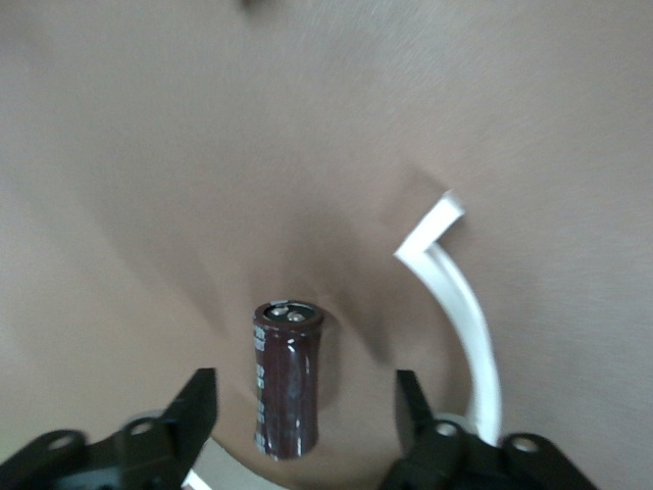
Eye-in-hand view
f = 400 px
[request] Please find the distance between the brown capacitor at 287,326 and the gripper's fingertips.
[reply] It's 3.2cm.
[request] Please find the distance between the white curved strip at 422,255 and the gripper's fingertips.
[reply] It's 7.8cm.
